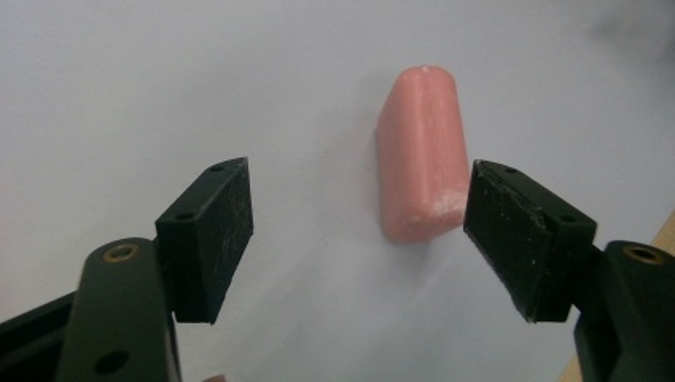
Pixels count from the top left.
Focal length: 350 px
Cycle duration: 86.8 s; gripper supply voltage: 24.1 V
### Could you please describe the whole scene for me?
A pink, bar-shaped object with rounded edges rests on a plain white or pale grey surface. Two black gripper jaws reach in from the left and right sides of the view. A bit of tan edge shows at the lower right.

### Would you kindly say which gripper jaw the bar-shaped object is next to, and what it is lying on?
The pink bar is next to the right jaw and lies on a pale surface.

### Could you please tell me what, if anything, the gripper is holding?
Nothing is gripped between the jaws.

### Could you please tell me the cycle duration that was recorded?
The recorded cycle duration is 86.8 s.

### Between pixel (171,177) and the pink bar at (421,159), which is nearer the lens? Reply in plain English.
The pink bar at (421,159) is in front.

